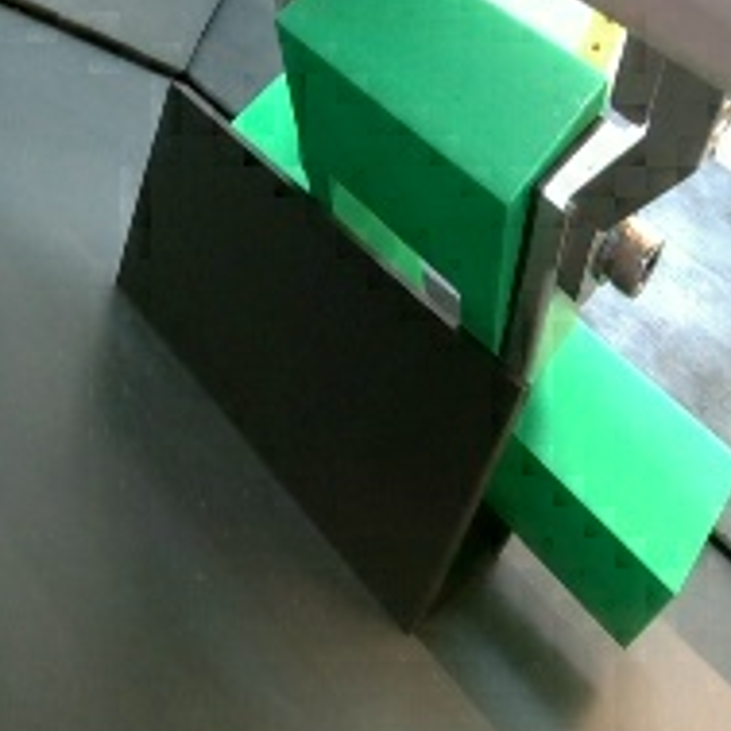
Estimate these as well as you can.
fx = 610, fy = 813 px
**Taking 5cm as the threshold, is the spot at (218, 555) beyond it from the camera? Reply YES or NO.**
YES

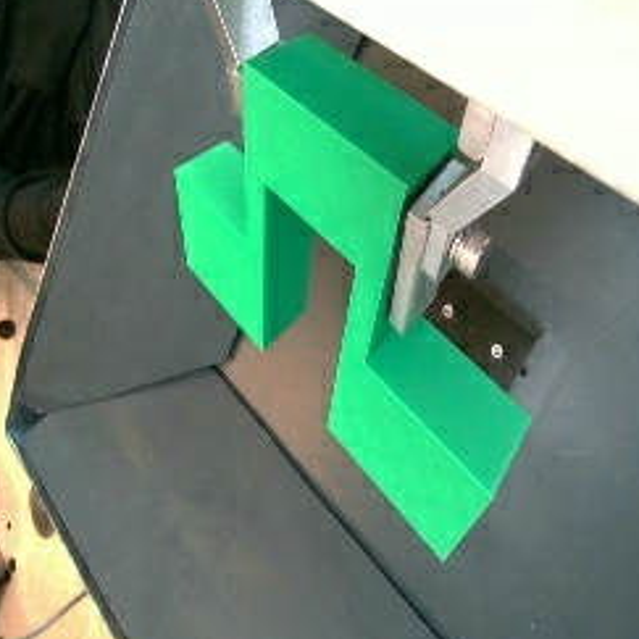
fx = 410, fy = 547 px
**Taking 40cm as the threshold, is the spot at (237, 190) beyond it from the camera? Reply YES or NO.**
NO

